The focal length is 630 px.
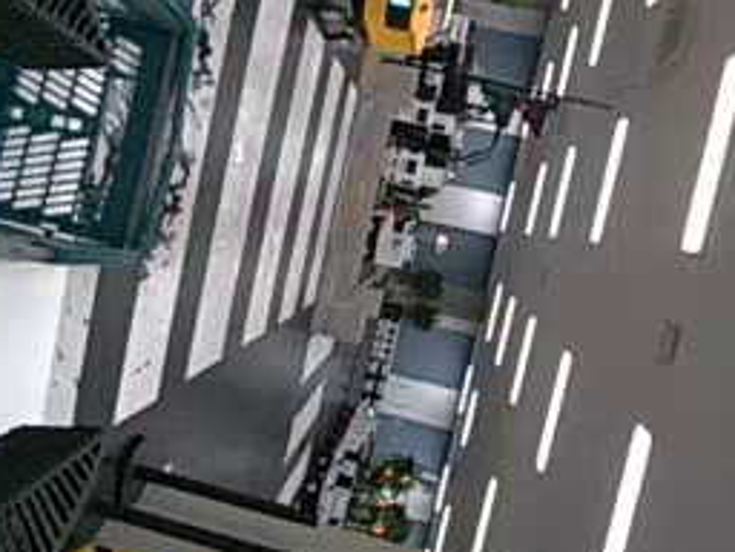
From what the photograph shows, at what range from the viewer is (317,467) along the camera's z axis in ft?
32.671

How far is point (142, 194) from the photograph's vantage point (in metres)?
0.477

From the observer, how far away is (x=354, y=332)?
7.032 metres

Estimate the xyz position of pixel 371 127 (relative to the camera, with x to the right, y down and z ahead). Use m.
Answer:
(0.040, -1.743, 7.258)

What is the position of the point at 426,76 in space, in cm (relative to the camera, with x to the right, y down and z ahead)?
(84.6, -291.8, 899.4)

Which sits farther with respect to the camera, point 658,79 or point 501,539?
point 501,539

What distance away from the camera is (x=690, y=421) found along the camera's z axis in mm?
3529

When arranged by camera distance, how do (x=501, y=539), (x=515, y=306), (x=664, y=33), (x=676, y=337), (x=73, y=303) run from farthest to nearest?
(x=515, y=306) → (x=501, y=539) → (x=664, y=33) → (x=676, y=337) → (x=73, y=303)

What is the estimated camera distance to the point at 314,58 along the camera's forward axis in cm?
435.9

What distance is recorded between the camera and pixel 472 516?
9.928m

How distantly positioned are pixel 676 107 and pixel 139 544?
4.734 m

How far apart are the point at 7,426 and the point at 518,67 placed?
1588.9 cm

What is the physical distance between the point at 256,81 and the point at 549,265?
605.6 cm

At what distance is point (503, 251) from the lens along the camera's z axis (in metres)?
14.151

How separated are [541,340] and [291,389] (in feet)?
11.067

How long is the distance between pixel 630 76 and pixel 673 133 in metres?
1.925

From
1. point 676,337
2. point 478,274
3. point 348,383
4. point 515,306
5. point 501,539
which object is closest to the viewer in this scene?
point 676,337

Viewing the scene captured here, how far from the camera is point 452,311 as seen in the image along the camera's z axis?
15.810 metres

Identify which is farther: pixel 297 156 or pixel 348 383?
pixel 348 383

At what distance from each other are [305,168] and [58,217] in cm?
444.2

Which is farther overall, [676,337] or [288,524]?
[676,337]

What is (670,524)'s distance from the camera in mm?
3502

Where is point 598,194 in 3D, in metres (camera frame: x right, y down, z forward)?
(2.460, -0.883, 6.722)
